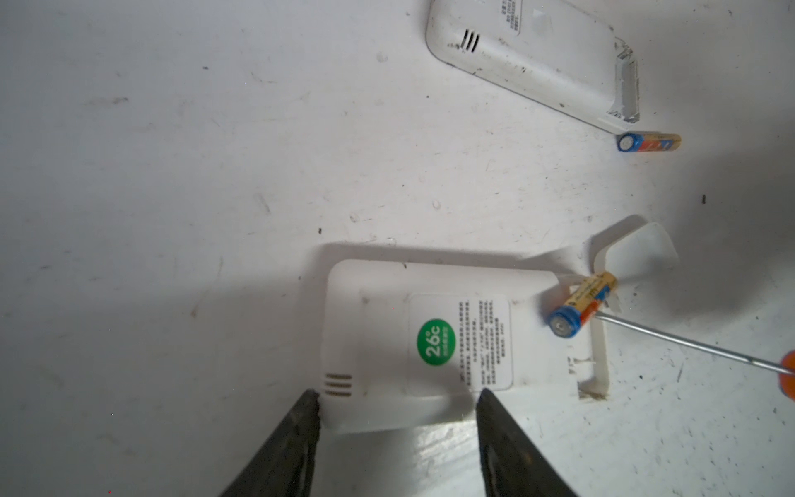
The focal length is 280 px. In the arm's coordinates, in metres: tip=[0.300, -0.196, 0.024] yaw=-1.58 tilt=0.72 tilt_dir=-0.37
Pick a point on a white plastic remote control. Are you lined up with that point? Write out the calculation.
White plastic remote control: pixel (387, 327)
Where the gripper would land if it went straight down: (393, 403)
Offset right in the image ≈ -0.003 m
Offset up in the image ≈ 0.023 m
Image right, in the arm's axes = (cos(yaw), sin(yaw)) = (cos(-1.58), sin(-1.58)) = (-0.009, -1.000)
Image up, in the arm's axes = (-sin(yaw), cos(yaw)) = (1.000, -0.009)
Move = offset right × image right + offset up × image up = -0.003 × (-0.009, -1.000) + 0.023 × (1.000, -0.009) = (0.023, 0.003) m
New position = tip + move = (0.300, -0.196) + (0.023, 0.003) = (0.323, -0.193) m
Length of the move = √(0.023² + 0.003²) = 0.023 m
Lined up (within 0.02 m)? 0.023 ≥ 0.02, so no
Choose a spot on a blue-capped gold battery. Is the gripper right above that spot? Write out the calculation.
Blue-capped gold battery: pixel (581, 310)
Where the gripper would land if it went straight down: (393, 403)
Offset right in the image ≈ 0.075 m
Offset up in the image ≈ 0.028 m
Image right, in the arm's axes = (cos(yaw), sin(yaw)) = (cos(-1.58), sin(-1.58)) = (-0.009, -1.000)
Image up, in the arm's axes = (-sin(yaw), cos(yaw)) = (1.000, -0.009)
Move = offset right × image right + offset up × image up = 0.075 × (-0.009, -1.000) + 0.028 × (1.000, -0.009) = (0.027, -0.075) m
New position = tip + move = (0.300, -0.196) + (0.027, -0.075) = (0.327, -0.271) m
Length of the move = √(0.027² + (-0.075)²) = 0.080 m
Lined up (within 0.02 m)? 0.080 ≥ 0.02, so no
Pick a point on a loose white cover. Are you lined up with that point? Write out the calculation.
Loose white cover: pixel (637, 254)
Where the gripper would land if it went straight down: (393, 403)
Offset right in the image ≈ 0.142 m
Offset up in the image ≈ 0.054 m
Image right, in the arm's axes = (cos(yaw), sin(yaw)) = (cos(-1.58), sin(-1.58)) = (-0.009, -1.000)
Image up, in the arm's axes = (-sin(yaw), cos(yaw)) = (1.000, -0.009)
Move = offset right × image right + offset up × image up = 0.142 × (-0.009, -1.000) + 0.054 × (1.000, -0.009) = (0.053, -0.142) m
New position = tip + move = (0.300, -0.196) + (0.053, -0.142) = (0.353, -0.338) m
Length of the move = √(0.053² + (-0.142)²) = 0.152 m
Lined up (within 0.02 m)? 0.152 ≥ 0.02, so no
